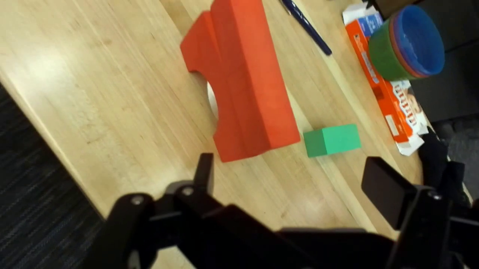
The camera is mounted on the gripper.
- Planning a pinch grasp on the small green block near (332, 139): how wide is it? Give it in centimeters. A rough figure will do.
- My estimate is 4 centimeters.
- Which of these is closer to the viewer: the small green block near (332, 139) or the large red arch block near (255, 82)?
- Pretty sure it's the large red arch block.
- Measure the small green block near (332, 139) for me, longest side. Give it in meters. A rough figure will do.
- close to 0.08 meters
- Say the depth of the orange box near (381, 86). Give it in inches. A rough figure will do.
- 19 inches, roughly.
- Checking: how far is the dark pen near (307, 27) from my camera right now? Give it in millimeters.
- Estimated at 446 millimeters.
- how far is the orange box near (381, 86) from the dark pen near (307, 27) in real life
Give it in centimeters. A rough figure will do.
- Roughly 18 centimeters.
